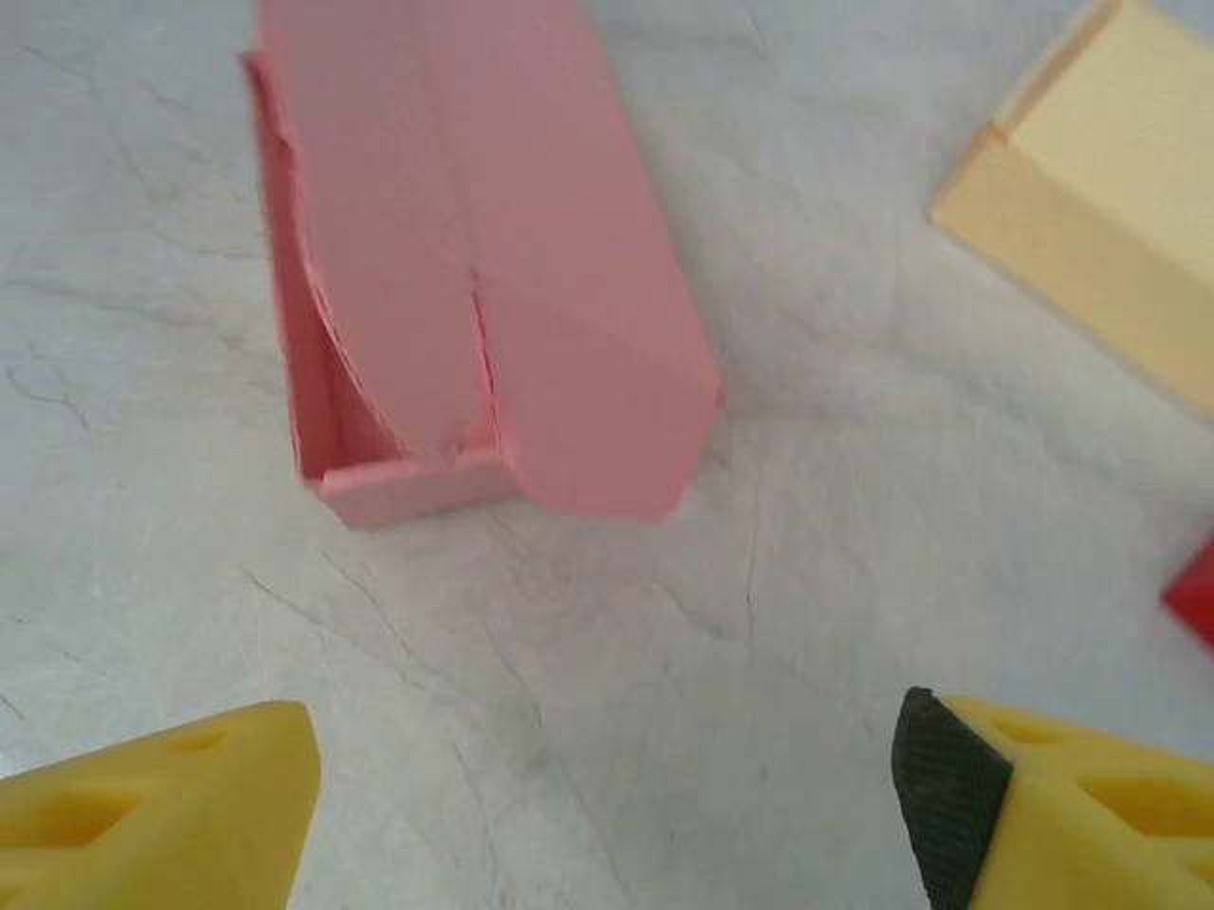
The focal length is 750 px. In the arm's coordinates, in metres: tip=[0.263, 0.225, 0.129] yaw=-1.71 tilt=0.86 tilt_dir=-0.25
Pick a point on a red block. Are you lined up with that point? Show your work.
Red block: pixel (1190, 596)
Spot straight below the gripper: (551, 754)
Error right in the picture ≈ 0.199 m
Error up in the picture ≈ 0.045 m
Picture right, in the arm's axes = (cos(yaw), sin(yaw)) = (cos(-1.71), sin(-1.71)) = (-0.139, -0.990)
Picture up, in the arm's axes = (-sin(yaw), cos(yaw)) = (0.990, -0.139)
Move = error right · picture right + error up · picture up = 0.199 · (-0.139, -0.990) + 0.045 · (0.990, -0.139) = (0.017, -0.203) m
New position = tip + move = (0.263, 0.225) + (0.017, -0.203) = (0.280, 0.022) m
Distance to move = √(0.017² + (-0.203)²) = 0.204 m
Lined up (within 0.02 m)? 0.204 ≥ 0.02, so no
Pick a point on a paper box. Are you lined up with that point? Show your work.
Paper box: pixel (1082, 188)
Spot straight below the gripper: (551, 754)
Error right in the picture ≈ 0.169 m
Error up in the picture ≈ 0.172 m
Picture right, in the arm's axes = (cos(yaw), sin(yaw)) = (cos(-1.71), sin(-1.71)) = (-0.139, -0.990)
Picture up, in the arm's axes = (-sin(yaw), cos(yaw)) = (0.990, -0.139)
Move = error right · picture right + error up · picture up = 0.169 · (-0.139, -0.990) + 0.172 · (0.990, -0.139) = (0.147, -0.191) m
New position = tip + move = (0.263, 0.225) + (0.147, -0.191) = (0.410, 0.034) m
Distance to move = √(0.147² + (-0.191)²) = 0.241 m
Lined up (within 0.02 m)? 0.241 ≥ 0.02, so no
